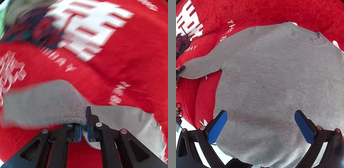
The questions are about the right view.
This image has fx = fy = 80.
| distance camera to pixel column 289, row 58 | 18.7 centimetres |
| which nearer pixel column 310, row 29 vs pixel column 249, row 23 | pixel column 310, row 29 |
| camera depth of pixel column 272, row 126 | 15.1 centimetres |
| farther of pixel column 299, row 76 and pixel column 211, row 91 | pixel column 211, row 91 |
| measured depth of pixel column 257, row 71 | 18.9 centimetres |
